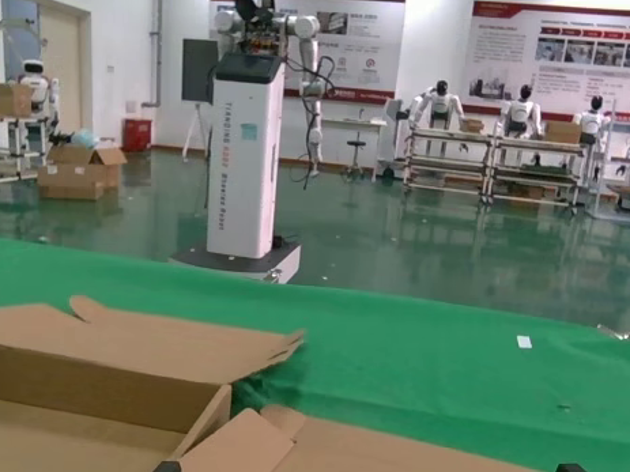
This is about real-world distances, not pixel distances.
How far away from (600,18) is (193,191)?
490.8cm

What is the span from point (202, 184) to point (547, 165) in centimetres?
379.9

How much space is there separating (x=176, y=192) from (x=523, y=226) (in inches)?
131.18

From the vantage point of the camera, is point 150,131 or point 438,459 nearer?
point 438,459

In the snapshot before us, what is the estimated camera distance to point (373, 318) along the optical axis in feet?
2.417

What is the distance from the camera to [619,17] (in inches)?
234.40

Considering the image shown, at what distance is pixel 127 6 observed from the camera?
658.7 centimetres

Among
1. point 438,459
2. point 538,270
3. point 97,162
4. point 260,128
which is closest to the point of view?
point 438,459

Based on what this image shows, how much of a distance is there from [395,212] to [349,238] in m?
1.086

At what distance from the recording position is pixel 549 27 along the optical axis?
6.096 metres

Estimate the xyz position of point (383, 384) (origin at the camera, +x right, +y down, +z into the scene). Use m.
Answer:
(0.073, 0.160, 0.567)

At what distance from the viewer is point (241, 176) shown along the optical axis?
257.5 cm

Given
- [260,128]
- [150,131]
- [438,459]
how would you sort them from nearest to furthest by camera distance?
[438,459] < [260,128] < [150,131]

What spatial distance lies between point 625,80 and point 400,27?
2667 mm

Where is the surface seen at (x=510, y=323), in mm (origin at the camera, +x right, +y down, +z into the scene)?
(280, 125, 752)

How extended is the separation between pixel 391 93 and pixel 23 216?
4.306 meters

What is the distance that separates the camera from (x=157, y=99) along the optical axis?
7.194 m

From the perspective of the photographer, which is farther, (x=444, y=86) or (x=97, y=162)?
(x=444, y=86)

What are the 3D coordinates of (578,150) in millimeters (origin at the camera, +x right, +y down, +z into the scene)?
(2797, -909, 5589)

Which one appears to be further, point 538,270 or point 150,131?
point 150,131

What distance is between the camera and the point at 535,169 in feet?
19.292

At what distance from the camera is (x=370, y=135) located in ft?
21.686

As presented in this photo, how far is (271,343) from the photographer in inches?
24.59
